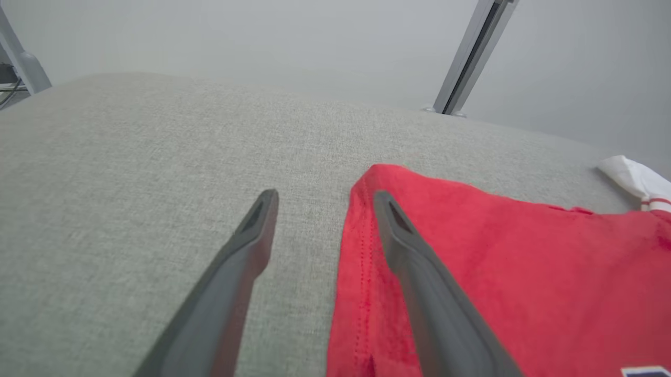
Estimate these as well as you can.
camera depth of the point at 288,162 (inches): 8
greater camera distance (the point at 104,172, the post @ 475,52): post @ 475,52
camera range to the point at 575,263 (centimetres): 15
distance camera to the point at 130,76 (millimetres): 303
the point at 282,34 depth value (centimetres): 52
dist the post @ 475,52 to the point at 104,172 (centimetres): 64
